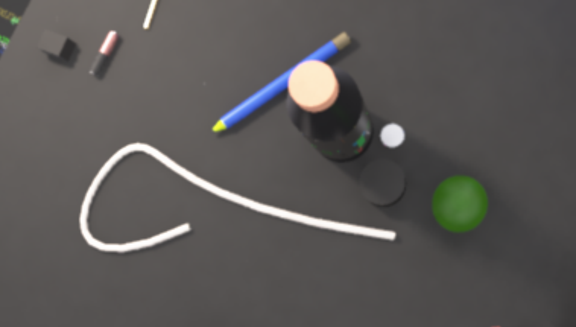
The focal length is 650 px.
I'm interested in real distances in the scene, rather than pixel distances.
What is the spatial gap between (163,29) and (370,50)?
197mm

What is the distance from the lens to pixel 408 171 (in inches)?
20.39

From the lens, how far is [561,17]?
0.509 m

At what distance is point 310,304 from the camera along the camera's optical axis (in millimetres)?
516

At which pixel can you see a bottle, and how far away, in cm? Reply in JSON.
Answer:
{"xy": [329, 111], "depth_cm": 42.3}

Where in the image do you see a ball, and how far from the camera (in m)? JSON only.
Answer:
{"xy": [459, 204], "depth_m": 0.462}

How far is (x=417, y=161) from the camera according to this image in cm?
51.8

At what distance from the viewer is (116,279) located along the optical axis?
0.557 metres

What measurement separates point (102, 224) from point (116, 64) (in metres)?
0.153

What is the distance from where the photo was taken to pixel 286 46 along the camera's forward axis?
56.2cm

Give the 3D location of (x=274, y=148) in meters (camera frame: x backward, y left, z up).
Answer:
(-0.547, 0.012, 0.013)

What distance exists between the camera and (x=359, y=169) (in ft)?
1.730

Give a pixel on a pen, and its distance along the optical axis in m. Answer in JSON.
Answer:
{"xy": [278, 84], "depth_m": 0.545}

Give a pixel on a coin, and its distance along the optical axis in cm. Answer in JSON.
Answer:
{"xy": [392, 136], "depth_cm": 52.4}

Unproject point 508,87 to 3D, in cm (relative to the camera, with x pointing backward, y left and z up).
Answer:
(-51.1, -18.2, 5.9)

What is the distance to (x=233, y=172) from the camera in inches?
21.71
